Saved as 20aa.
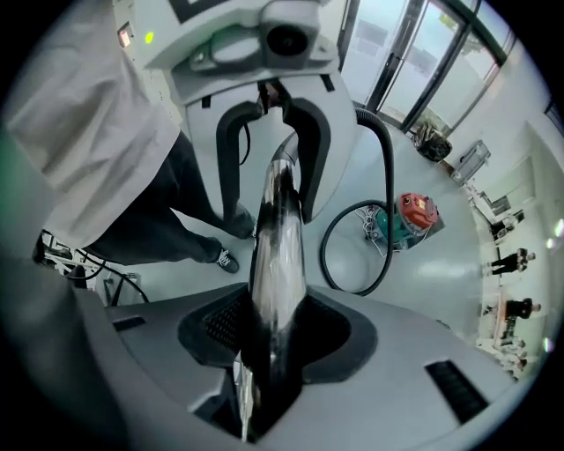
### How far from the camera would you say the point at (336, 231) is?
0.987 m.

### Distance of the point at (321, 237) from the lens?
0.963 m.

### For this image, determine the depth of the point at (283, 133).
1.442 m.

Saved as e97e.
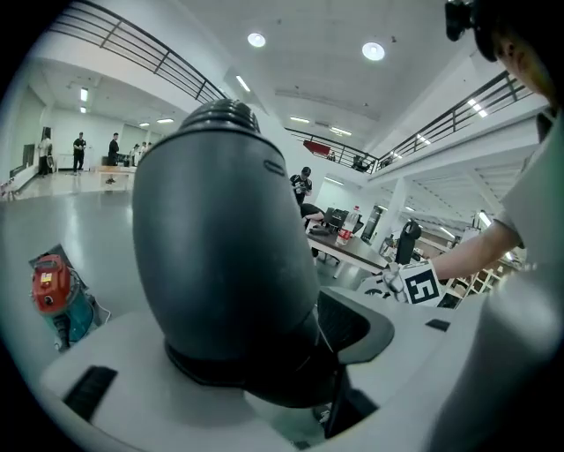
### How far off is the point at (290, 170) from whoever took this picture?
4.017 m.

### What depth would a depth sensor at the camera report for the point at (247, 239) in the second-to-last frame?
0.943 m.

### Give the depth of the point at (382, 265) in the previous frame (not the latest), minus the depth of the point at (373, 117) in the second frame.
-3.739 m.

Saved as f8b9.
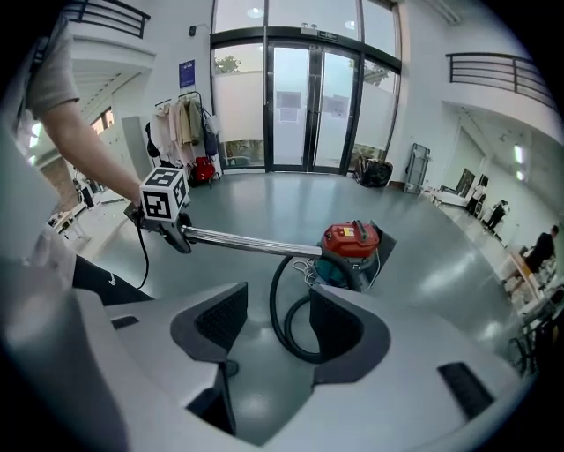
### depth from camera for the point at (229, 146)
2.424 m.

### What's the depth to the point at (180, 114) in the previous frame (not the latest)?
2.840 m.

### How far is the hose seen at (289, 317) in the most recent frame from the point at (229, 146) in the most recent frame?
2.904 m.

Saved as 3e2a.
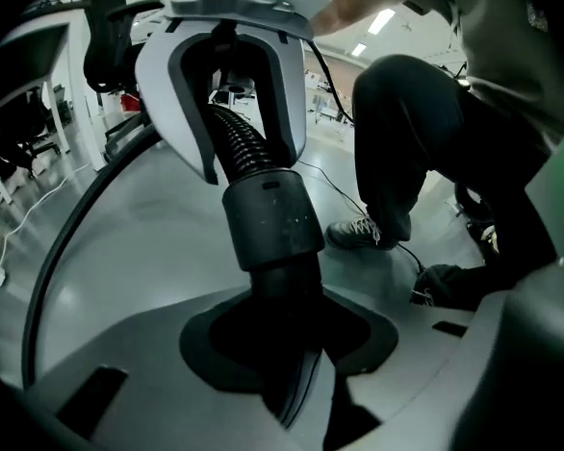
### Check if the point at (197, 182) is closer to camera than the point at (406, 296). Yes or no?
No.

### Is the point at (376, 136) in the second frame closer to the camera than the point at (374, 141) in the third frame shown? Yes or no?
No.

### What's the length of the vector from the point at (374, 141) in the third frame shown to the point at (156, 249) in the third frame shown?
4.089 m.

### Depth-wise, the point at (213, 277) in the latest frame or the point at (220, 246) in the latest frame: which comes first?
The point at (213, 277) in the latest frame.

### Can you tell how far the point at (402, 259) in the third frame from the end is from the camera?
0.949 m.

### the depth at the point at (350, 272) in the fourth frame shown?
0.358 m.

